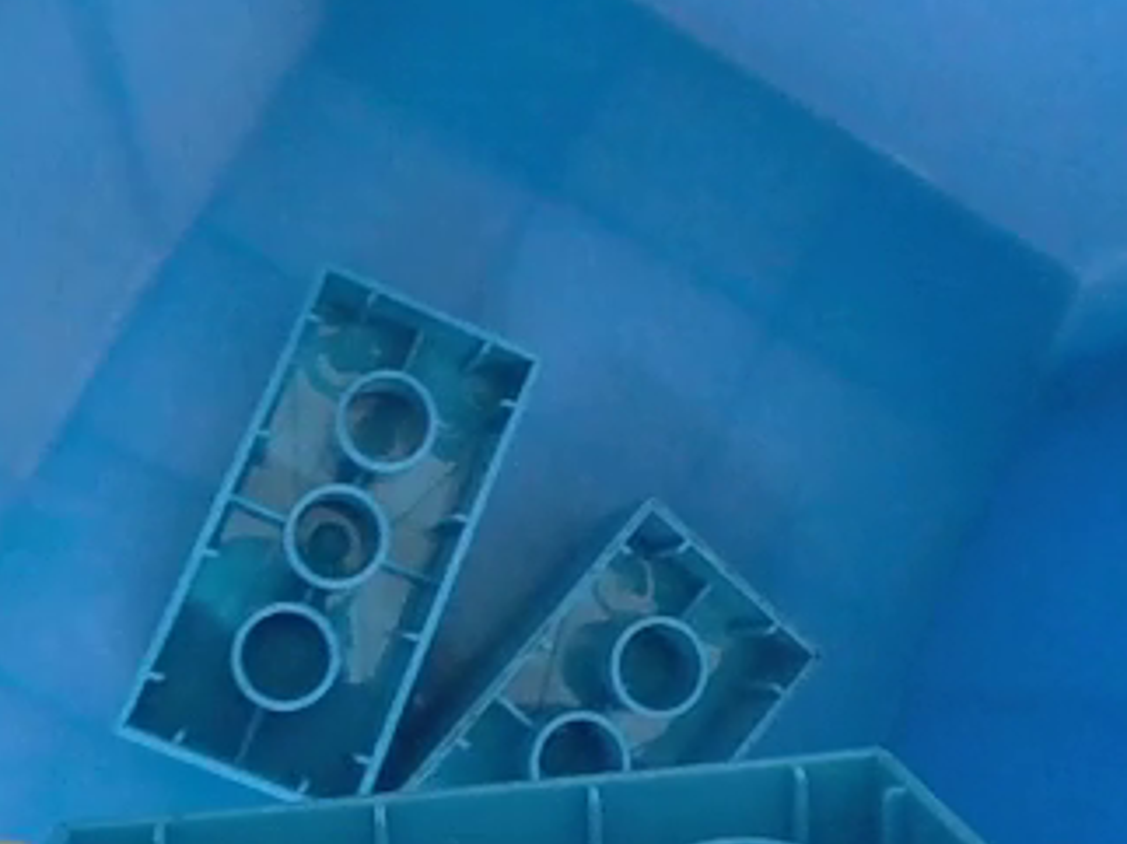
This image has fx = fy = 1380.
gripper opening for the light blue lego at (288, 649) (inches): 1.2
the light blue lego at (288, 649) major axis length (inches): 2.4
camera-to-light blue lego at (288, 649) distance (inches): 6.7
